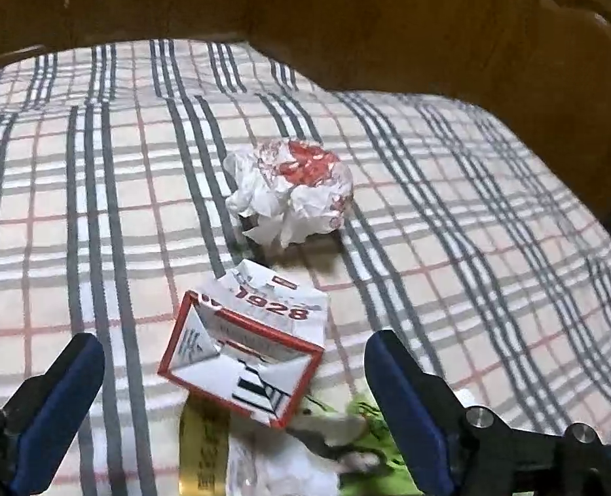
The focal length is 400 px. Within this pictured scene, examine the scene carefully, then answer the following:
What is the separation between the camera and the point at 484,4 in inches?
27.46

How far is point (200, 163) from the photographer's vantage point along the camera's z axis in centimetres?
26.0

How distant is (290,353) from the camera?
4.67 inches

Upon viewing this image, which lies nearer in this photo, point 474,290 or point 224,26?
point 474,290

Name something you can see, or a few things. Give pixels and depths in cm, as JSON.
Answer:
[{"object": "torn red-and-white carton", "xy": [243, 356], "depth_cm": 11.9}, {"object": "crumpled wrapper", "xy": [289, 192], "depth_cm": 20.7}, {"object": "green pouch", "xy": [316, 460], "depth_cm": 14.3}]

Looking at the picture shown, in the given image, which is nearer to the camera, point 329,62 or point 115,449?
point 115,449

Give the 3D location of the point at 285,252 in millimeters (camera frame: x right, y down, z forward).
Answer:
(-12, 2, 235)

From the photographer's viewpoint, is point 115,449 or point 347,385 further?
point 347,385

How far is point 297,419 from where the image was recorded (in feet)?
0.474

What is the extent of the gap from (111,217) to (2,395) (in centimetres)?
12.0

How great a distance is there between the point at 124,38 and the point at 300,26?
0.603 meters

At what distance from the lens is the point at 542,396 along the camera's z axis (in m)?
0.215

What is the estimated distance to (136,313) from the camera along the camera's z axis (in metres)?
0.186

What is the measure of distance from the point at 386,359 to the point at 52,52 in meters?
1.395

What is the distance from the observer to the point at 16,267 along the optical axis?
17.8cm

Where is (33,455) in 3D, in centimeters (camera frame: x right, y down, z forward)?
(-5.1, 4.3, 5.9)

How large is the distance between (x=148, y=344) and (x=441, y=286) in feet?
0.585

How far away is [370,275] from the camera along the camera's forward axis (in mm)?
242
